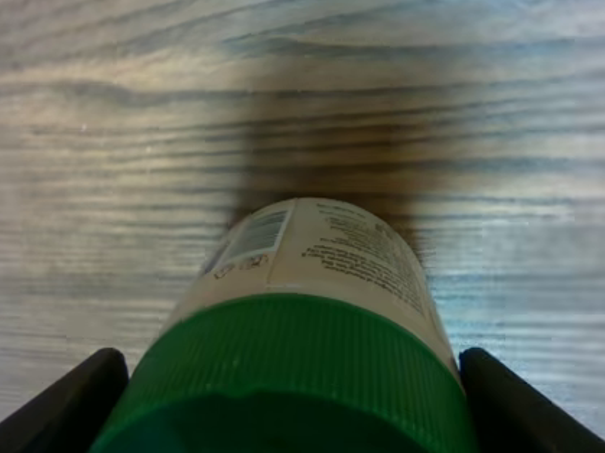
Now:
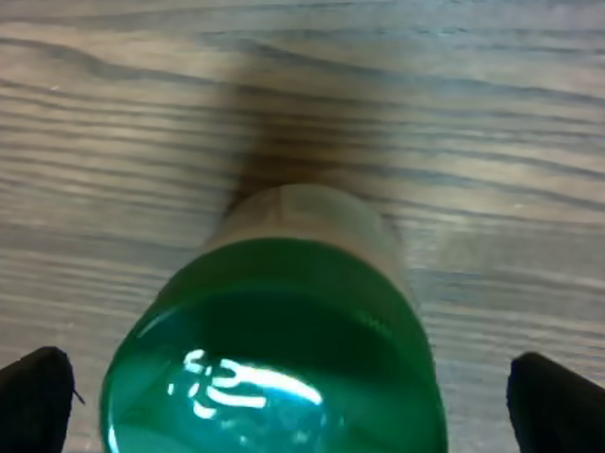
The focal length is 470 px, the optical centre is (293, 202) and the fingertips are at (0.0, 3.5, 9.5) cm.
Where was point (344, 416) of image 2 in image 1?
out of view
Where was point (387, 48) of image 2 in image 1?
[445, 18]
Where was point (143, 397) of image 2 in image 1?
out of view
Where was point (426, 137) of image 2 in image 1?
[502, 118]
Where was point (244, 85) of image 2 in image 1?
[281, 91]
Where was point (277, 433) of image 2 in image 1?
out of view
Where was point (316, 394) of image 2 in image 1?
out of view
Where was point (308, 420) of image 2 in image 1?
out of view
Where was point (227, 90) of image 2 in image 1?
[263, 99]
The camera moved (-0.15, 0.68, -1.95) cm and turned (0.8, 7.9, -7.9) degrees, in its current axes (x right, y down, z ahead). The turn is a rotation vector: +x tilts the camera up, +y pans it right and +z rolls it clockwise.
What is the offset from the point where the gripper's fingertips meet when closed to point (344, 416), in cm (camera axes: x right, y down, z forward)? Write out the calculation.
Same point in image 1: out of view, so can't triangulate
Depth by eye ≈ 7.7 cm
Right of the camera = (x − centre x) × depth / focal length = (344 − 293) × 7.7 / 470 = 0.8 cm
Down from the camera = (y − centre y) × depth / focal length = (416 − 202) × 7.7 / 470 = 3.5 cm
Offset = (right, down, depth) − fingertips = (0.8, 3.5, 7.7) − (0.0, 3.5, 9.5) = (0.8, 0.0, -1.8) cm
If I closed now, would that point be between the fingertips? yes
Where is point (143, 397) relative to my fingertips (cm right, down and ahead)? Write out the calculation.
Same point in image 1: out of view, so can't triangulate
Depth by eye ≈ 8.0 cm
Right of the camera = (x − centre x) × depth / focal length = (143 − 293) × 8.0 / 470 = -2.6 cm
Down from the camera = (y − centre y) × depth / focal length = (397 − 202) × 8.0 / 470 = 3.3 cm
Offset = (right, down, depth) − fingertips = (-2.6, 3.3, 8.0) − (0.0, 3.5, 9.5) = (-2.6, -0.2, -1.5) cm
If I closed now, would that point be between the fingertips? maybe
